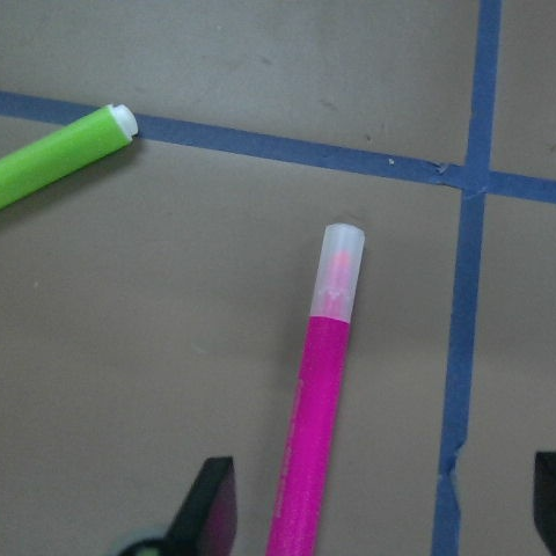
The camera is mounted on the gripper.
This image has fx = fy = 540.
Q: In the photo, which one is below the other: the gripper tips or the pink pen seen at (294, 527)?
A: The pink pen seen at (294, 527).
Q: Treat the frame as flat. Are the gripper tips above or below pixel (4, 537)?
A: Above.
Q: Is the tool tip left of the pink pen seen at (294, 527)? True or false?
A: False.
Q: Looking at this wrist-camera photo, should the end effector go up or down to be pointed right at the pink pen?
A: down
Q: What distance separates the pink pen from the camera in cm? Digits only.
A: 18
